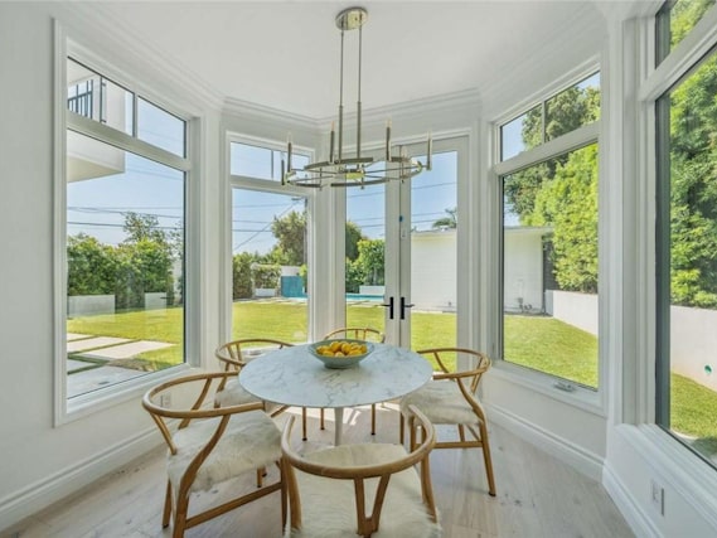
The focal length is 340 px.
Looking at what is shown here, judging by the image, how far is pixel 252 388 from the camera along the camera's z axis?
165 centimetres

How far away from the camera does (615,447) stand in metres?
1.89

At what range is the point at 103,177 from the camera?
2.46m

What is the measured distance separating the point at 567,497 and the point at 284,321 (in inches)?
109

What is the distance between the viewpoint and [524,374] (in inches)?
108

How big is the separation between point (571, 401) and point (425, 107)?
2776mm

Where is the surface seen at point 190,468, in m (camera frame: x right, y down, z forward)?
(-0.69, 0.82, 1.45)

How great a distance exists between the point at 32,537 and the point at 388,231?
10.2 feet

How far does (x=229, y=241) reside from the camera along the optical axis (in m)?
3.38

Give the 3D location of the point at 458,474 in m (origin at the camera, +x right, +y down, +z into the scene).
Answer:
(0.64, 1.32, 2.18)

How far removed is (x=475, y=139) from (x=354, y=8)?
1570 millimetres

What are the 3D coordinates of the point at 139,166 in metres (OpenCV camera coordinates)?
(-1.67, -0.78, 2.70)

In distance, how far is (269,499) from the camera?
1.97 meters

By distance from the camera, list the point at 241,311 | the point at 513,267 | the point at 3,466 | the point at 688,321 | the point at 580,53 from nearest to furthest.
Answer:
the point at 688,321, the point at 3,466, the point at 580,53, the point at 513,267, the point at 241,311

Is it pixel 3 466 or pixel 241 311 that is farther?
pixel 241 311

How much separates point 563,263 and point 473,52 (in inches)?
67.1

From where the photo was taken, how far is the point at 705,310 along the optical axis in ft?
4.58

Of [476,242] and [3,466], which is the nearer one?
[3,466]

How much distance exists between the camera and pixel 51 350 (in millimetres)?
2010

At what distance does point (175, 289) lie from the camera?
3033mm

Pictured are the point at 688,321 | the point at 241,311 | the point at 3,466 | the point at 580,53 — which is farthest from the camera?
the point at 241,311

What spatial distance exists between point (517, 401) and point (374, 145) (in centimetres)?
276

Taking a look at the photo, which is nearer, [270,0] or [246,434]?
[246,434]
